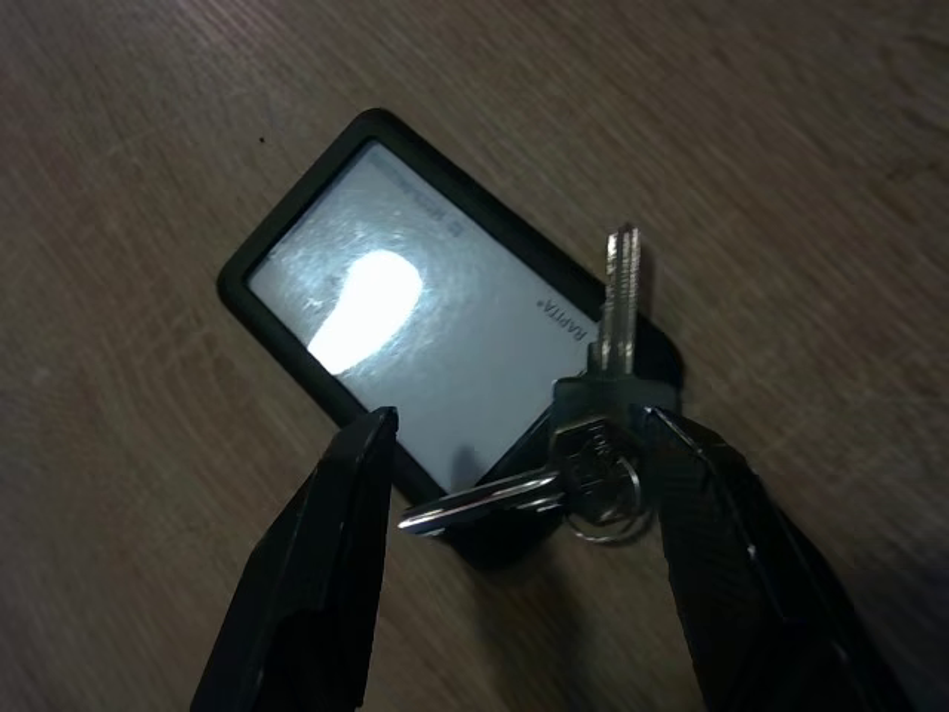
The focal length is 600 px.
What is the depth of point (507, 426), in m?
0.138
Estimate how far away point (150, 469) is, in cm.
16.5
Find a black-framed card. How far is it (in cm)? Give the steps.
Pixel: (371, 319)
Endpoints: (333, 418), (515, 215)
Span in pixels = √((515 - 333)² + (418 - 215)²) = 273 px
Physical span ≈ 6.7 cm
Distance from the camera = focal length · physical span / span in pixels = 600 · 6.7 / 273 = 14.7 cm
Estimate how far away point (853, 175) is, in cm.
12.9
